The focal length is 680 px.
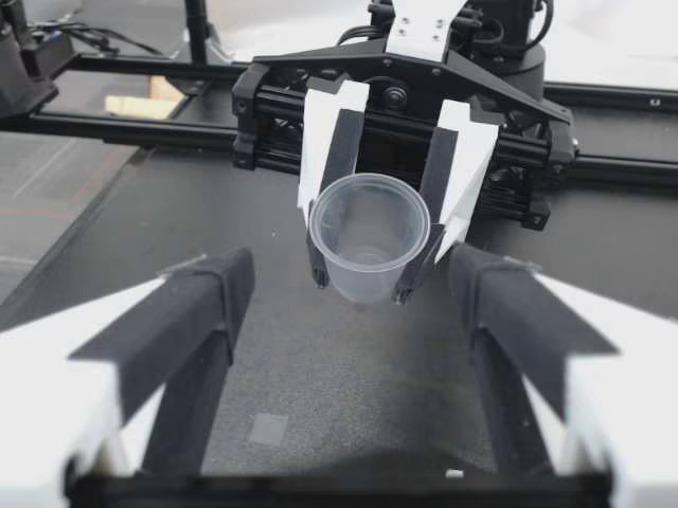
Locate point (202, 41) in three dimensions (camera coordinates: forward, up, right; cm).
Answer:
(80.3, 26.5, -15.8)

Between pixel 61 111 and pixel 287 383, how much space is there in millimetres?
468

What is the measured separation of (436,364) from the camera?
430 millimetres

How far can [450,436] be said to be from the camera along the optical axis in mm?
383

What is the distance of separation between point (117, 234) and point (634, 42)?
2.280 ft

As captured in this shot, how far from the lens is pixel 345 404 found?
403 millimetres

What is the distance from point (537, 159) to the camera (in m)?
0.301

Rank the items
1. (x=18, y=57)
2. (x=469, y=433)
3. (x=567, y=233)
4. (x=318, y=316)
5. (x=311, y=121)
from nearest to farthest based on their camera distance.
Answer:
(x=311, y=121), (x=469, y=433), (x=318, y=316), (x=567, y=233), (x=18, y=57)

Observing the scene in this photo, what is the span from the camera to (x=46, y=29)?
0.810 m

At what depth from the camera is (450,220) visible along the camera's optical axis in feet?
0.887

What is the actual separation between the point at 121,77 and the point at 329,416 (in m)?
0.620

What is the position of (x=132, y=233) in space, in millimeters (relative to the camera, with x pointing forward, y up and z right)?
(555, 25, -167)

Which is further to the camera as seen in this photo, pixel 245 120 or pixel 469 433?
pixel 469 433

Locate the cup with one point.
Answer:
(370, 238)

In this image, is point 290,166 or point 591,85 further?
point 591,85

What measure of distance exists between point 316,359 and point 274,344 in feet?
0.102

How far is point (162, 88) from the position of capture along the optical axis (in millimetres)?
838

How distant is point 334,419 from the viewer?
393 millimetres
